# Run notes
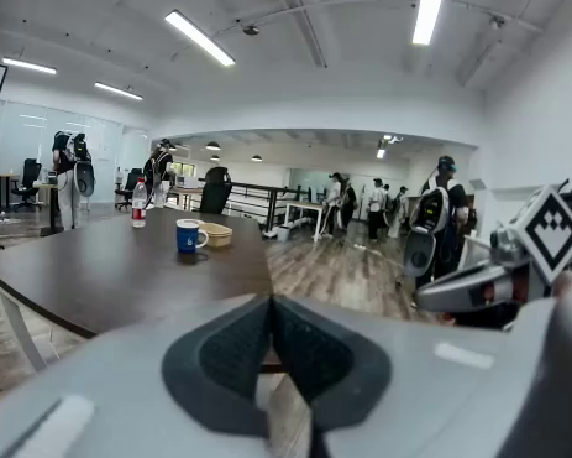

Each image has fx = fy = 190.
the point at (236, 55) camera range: 2.8 m
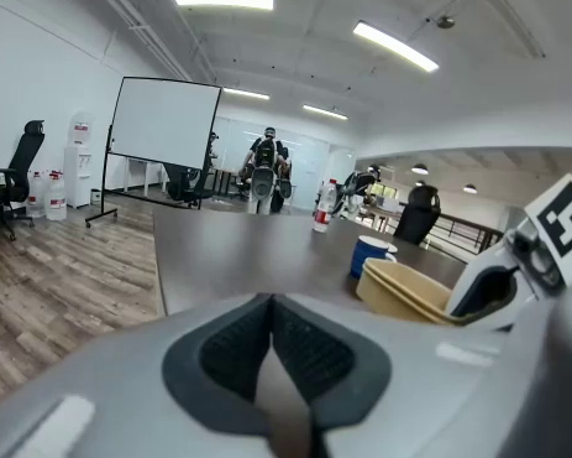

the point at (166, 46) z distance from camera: 2.0 m
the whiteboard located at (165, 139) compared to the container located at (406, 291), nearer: the container
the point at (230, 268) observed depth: 0.4 m
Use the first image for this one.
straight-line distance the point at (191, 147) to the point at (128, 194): 2.5 m
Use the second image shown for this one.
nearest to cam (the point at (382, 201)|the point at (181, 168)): the point at (181, 168)
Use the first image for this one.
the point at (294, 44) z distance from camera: 2.4 m
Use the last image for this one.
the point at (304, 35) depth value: 2.4 m
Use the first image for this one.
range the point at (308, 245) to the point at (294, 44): 3.9 m
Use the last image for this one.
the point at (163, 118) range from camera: 1.5 m
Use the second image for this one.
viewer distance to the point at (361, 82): 3.6 m
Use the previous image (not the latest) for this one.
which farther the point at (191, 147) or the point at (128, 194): the point at (191, 147)
